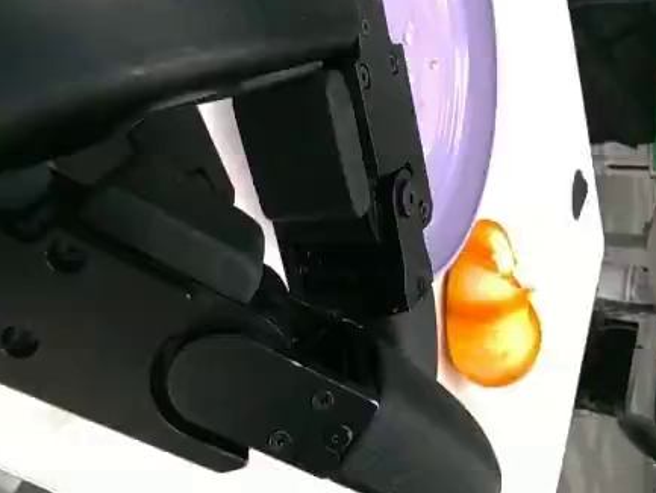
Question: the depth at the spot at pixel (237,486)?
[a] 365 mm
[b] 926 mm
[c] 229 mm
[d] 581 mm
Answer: [c]

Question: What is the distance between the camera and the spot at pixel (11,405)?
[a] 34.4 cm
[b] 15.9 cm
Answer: [b]

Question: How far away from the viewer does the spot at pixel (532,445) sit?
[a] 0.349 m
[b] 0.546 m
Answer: [b]

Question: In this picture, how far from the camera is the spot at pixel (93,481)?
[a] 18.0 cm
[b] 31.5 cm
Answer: [a]

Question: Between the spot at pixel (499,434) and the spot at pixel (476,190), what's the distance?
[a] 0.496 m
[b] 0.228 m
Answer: [b]

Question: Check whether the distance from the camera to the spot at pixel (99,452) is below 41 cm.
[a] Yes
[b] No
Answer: [a]

